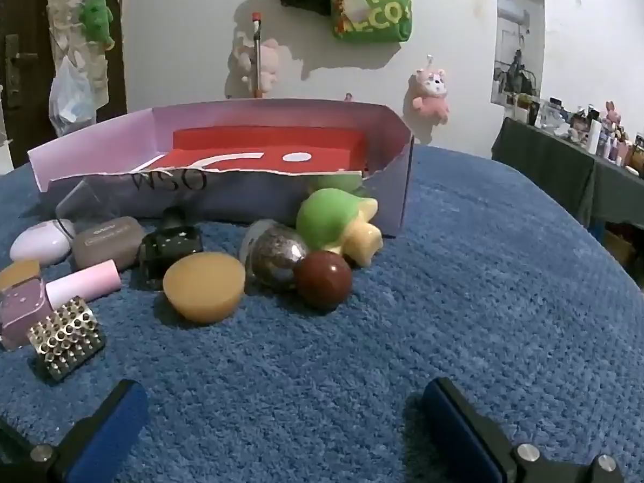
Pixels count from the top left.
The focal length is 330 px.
- Suppose you list the objects from nearest to farthest relative to the camera. Is the studded gold cylinder at (68, 336) listed earlier than the green toy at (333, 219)?
= yes
- Suppose the green toy stays put and the studded gold cylinder at (68, 336) gets nudged toward it. Seen from the camera, does the studded gold cylinder at (68, 336) slide left or right?
= right
- The studded gold cylinder at (68, 336) should sit in the middle of the final image. Adding canvas is not allowed, only trimming: which side, right or left?
= right
